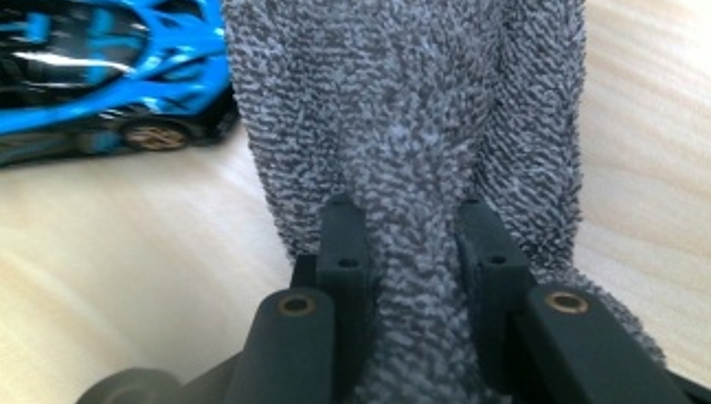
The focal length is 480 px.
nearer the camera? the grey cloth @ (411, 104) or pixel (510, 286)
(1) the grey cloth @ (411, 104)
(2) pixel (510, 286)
(2) pixel (510, 286)
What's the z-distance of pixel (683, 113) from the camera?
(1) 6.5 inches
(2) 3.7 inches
(1) 6.5 inches
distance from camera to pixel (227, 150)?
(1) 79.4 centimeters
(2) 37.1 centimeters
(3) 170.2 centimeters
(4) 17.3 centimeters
(4) 17.3 centimeters
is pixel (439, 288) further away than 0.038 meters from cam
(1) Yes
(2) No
(1) Yes
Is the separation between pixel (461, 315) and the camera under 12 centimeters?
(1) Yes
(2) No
(1) Yes
